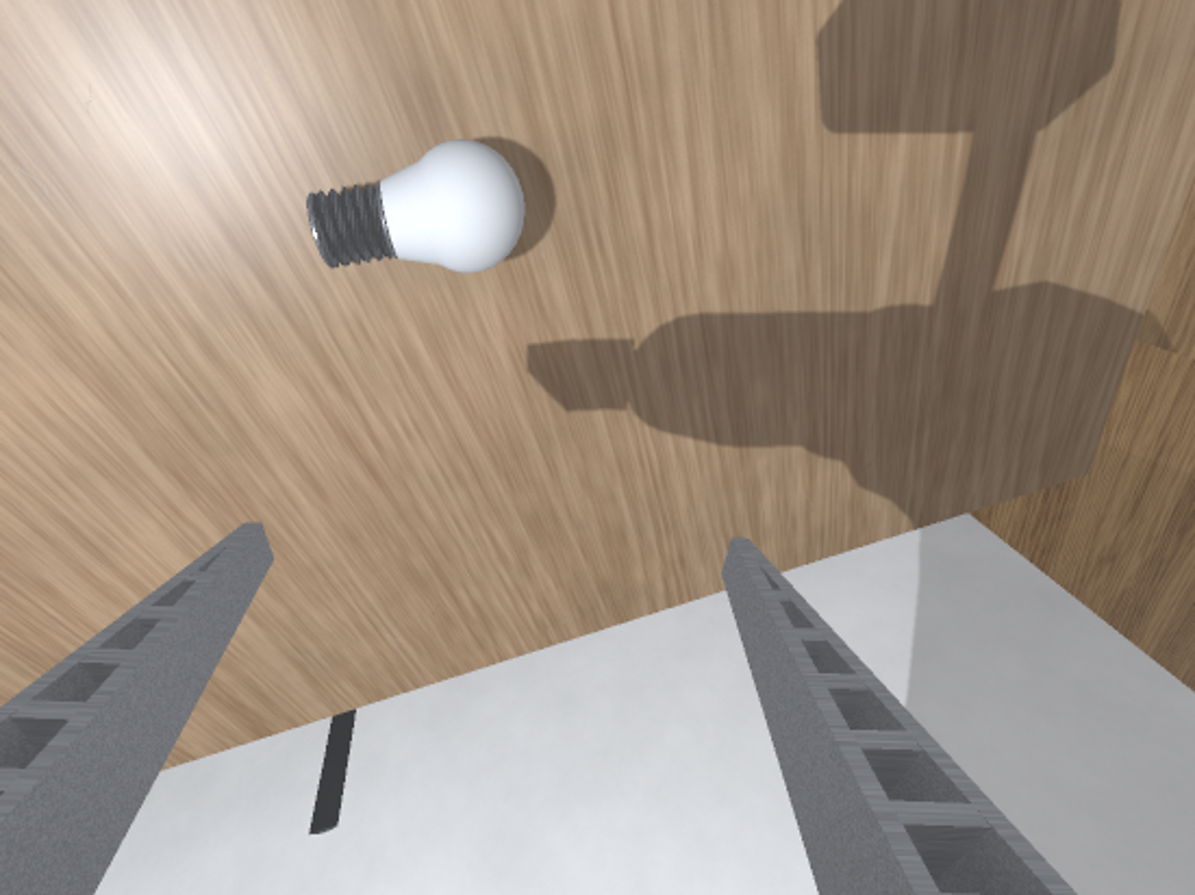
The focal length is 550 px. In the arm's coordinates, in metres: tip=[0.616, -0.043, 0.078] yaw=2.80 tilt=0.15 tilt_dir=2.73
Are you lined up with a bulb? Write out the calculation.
Bulb: pixel (426, 211)
Where the gripper would land: (475, 328)
Error right in the image ≈ -0.016 m
Error up in the image ≈ 0.053 m
Image right, in the arm's axes = (cos(yaw), sin(yaw)) = (cos(2.80), sin(2.80)) = (-0.942, 0.335)
Image up, in the arm's axes = (-sin(yaw), cos(yaw)) = (-0.335, -0.942)
Move = error right × image right + error up × image up = -0.016 × (-0.942, 0.335) + 0.053 × (-0.335, -0.942) = (-0.003, -0.055) m
New position = tip + move = (0.616, -0.043) + (-0.003, -0.055) = (0.613, -0.098) m
Length of the move = √((-0.003)² + (-0.055)²) = 0.055 m
Lined up (within 0.02 m)? 0.055 ≥ 0.02, so no
